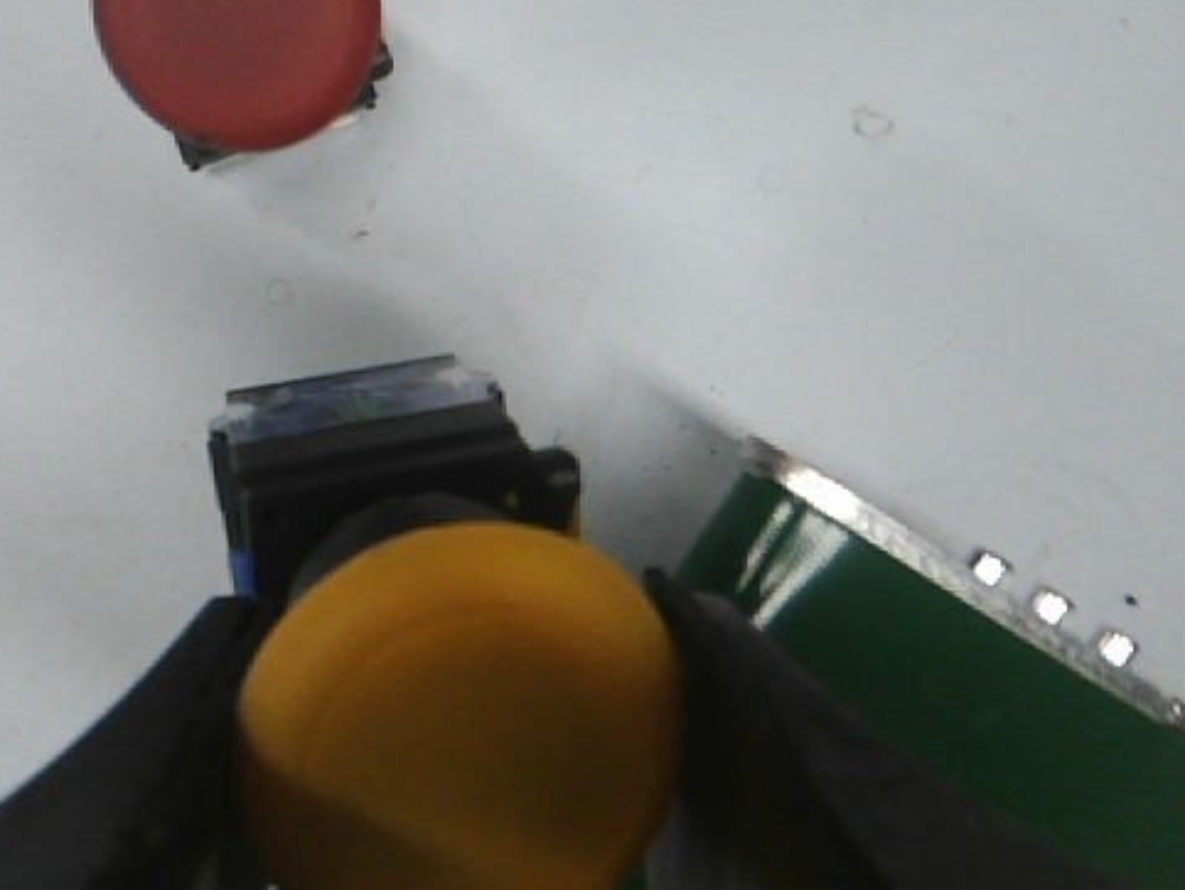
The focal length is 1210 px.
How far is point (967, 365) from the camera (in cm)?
26.8
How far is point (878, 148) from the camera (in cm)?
25.8
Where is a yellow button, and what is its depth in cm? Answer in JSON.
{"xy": [463, 714], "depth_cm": 9.9}
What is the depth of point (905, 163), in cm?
26.0
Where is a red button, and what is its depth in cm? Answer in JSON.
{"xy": [239, 13], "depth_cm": 16.4}
